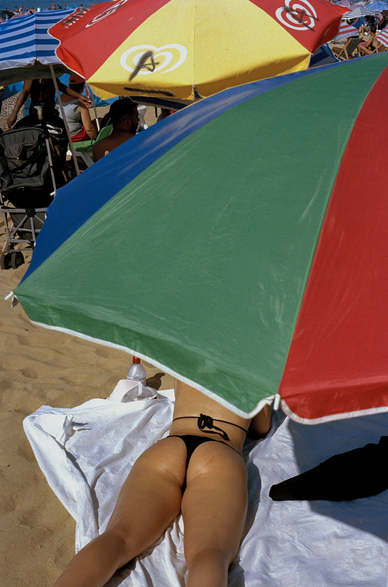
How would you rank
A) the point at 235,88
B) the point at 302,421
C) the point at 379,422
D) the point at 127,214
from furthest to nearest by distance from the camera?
1. the point at 379,422
2. the point at 235,88
3. the point at 127,214
4. the point at 302,421

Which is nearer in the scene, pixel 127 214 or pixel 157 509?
pixel 127 214

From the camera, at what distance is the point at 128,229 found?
1.52 metres

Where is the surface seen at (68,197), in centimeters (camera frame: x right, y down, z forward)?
(-50, -38, 188)

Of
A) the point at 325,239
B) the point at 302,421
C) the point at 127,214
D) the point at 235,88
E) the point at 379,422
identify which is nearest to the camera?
the point at 302,421

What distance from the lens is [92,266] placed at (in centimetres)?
146

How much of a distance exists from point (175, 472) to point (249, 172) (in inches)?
54.7

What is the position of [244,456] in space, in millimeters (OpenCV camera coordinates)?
(288, 934, 2732)

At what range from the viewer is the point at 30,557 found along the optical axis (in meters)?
2.21

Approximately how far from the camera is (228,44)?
10.1 feet

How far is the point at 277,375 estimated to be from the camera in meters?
1.07

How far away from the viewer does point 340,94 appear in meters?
1.55

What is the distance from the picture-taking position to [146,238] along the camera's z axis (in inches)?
57.3

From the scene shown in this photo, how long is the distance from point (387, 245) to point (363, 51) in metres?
18.6

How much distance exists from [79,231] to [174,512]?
133cm

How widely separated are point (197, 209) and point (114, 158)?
664 millimetres

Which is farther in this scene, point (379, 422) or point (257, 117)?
point (379, 422)

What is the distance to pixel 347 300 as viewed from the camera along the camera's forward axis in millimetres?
1160

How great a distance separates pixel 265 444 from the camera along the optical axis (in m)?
2.80

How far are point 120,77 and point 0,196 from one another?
373cm

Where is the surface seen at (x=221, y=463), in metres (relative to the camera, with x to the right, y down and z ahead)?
(0.12, 0.75, 2.10)

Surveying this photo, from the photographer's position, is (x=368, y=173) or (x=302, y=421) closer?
(x=302, y=421)

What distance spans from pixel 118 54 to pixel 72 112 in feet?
15.7
